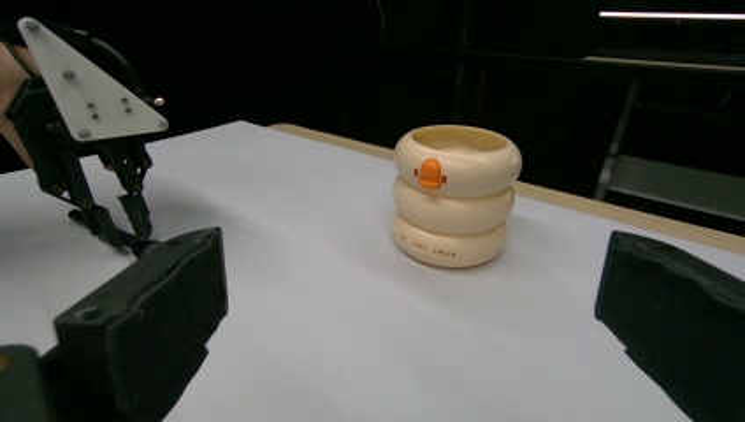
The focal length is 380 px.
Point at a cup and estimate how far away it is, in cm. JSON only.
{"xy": [455, 199], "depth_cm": 28.5}
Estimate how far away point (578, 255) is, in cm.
33.4
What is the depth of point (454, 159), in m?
0.272
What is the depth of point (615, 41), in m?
1.323
